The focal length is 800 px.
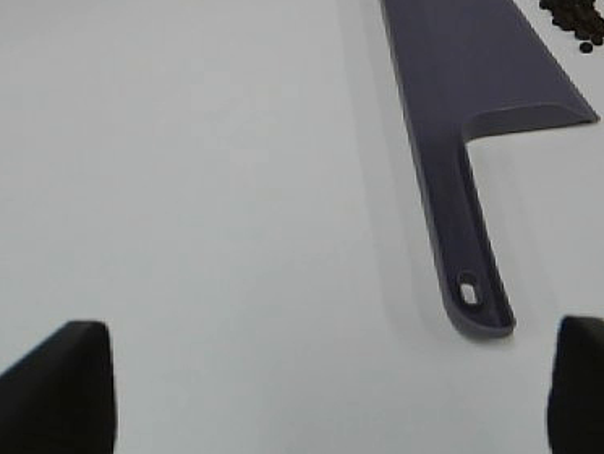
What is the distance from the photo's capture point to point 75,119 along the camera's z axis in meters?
0.53

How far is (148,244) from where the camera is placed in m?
0.46

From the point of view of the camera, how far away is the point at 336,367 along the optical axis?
405 mm

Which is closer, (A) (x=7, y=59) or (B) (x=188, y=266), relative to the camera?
(B) (x=188, y=266)

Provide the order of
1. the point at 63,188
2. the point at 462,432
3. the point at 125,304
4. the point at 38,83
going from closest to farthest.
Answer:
1. the point at 462,432
2. the point at 125,304
3. the point at 63,188
4. the point at 38,83

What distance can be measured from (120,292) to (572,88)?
30.4cm

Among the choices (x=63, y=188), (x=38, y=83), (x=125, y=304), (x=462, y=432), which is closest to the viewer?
(x=462, y=432)

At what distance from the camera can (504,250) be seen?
0.44m

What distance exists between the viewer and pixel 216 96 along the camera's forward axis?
53.3 centimetres

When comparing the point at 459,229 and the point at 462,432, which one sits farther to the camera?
the point at 459,229

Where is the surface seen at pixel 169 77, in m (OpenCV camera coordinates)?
(-0.092, -0.104, 0.550)

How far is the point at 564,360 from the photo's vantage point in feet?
0.38

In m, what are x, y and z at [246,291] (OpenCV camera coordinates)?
(-0.030, 0.034, 0.437)

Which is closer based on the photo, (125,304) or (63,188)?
(125,304)

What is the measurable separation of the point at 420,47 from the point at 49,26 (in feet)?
0.91

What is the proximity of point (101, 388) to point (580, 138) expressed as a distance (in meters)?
0.42

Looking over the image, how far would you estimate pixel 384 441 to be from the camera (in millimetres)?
380

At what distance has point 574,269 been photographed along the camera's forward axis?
42.6 centimetres

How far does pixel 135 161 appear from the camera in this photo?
19.84 inches

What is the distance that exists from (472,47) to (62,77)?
28.4 cm

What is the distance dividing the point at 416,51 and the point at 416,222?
14.3 centimetres

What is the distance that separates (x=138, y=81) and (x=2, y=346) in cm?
20.4

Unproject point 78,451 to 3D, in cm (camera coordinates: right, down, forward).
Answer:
(-2.9, 2.9, 10.9)
